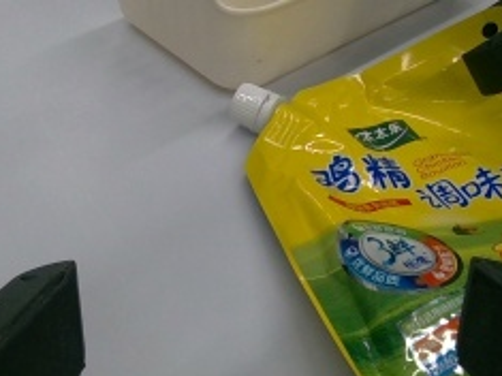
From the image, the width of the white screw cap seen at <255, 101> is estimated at 22 millimetres.
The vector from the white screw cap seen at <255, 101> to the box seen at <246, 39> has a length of 29 millimetres.
